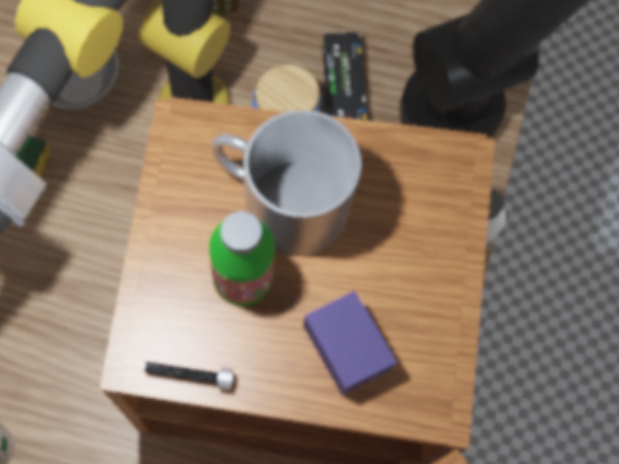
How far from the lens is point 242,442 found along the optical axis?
3.469ft

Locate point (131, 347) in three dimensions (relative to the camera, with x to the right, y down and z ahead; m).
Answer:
(-0.154, 0.101, 0.805)

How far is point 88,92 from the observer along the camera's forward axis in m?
1.202

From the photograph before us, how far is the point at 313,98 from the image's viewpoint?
1.086 metres

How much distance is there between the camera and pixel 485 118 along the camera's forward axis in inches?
46.64

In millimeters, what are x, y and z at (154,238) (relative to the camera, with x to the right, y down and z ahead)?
(-140, 6, 839)

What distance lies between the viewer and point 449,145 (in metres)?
0.885

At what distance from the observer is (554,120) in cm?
192.8

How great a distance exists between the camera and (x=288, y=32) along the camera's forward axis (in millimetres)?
1250

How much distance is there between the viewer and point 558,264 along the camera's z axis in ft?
6.007

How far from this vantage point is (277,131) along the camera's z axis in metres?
0.795

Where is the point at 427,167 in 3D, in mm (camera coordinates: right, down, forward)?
(103, -57, 877)
